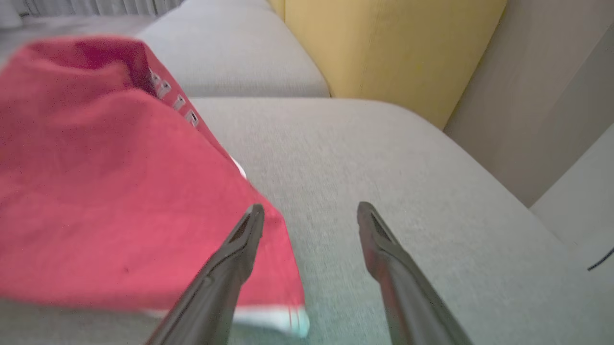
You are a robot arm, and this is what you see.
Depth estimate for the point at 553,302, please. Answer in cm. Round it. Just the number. 18
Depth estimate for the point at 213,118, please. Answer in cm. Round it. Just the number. 35
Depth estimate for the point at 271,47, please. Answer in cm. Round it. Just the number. 77
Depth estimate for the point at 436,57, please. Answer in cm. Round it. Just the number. 48
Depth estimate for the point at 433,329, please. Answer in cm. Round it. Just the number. 6
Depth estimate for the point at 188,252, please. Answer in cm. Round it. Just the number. 15
